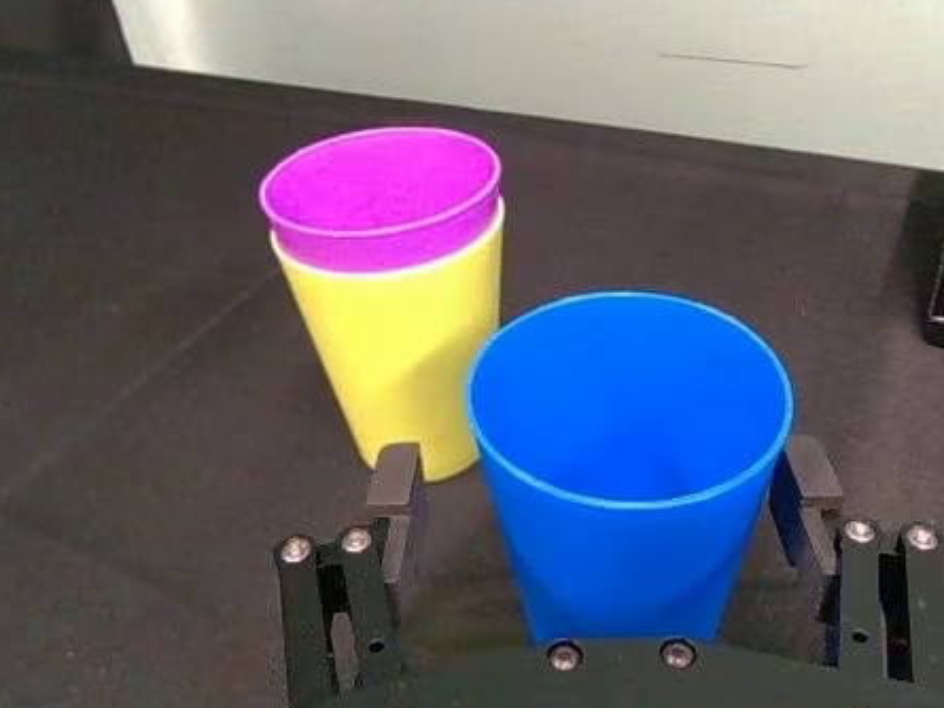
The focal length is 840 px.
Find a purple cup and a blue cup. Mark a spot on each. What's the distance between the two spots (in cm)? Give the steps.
Purple cup: pixel (389, 198), depth: about 24.9 cm
Blue cup: pixel (628, 410), depth: about 20.5 cm
Difference across the image: about 8.8 cm
Depth difference = 24.9 - 20.5 = 4.4 cm
Straight-line distance = sqrt(difference across the image^2 + depth difference^2) = sqrt(8.8^2 + 4.4^2) = 9.8 cm
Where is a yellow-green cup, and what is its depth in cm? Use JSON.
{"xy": [397, 335], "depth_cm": 21.3}
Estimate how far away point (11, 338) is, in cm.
33.3
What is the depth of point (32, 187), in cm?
45.0
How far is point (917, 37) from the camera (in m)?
0.62
